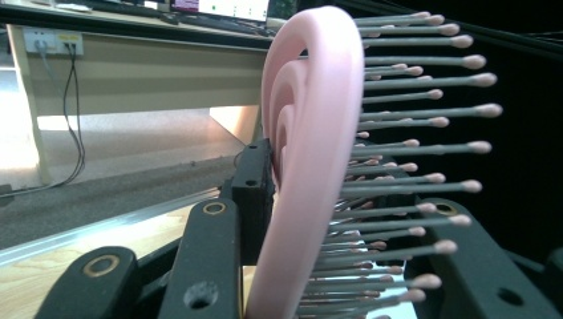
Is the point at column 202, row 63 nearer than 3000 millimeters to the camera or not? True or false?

True.

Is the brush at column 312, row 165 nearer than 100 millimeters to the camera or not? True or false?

True.

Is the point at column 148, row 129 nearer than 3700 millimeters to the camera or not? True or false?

True.

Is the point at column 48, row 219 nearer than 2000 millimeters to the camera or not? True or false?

True.

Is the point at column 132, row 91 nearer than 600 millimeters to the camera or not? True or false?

False.

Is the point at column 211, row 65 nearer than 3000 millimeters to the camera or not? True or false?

True.

